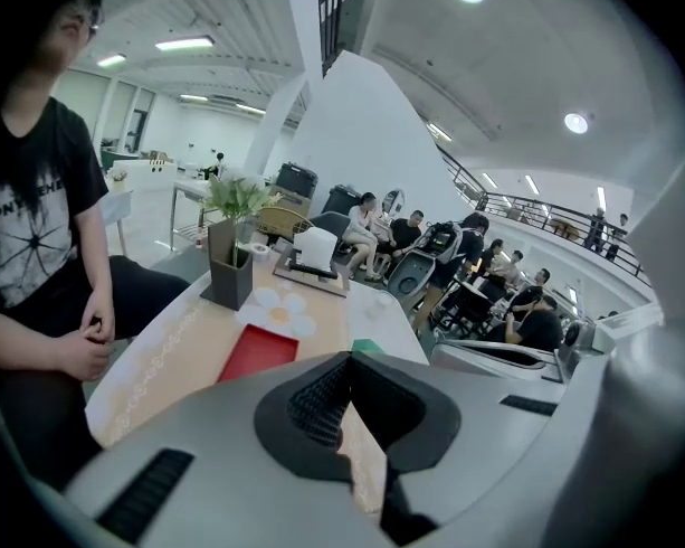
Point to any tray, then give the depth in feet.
x=257, y=352, 0.8 feet
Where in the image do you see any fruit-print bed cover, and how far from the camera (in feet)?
Not in view.
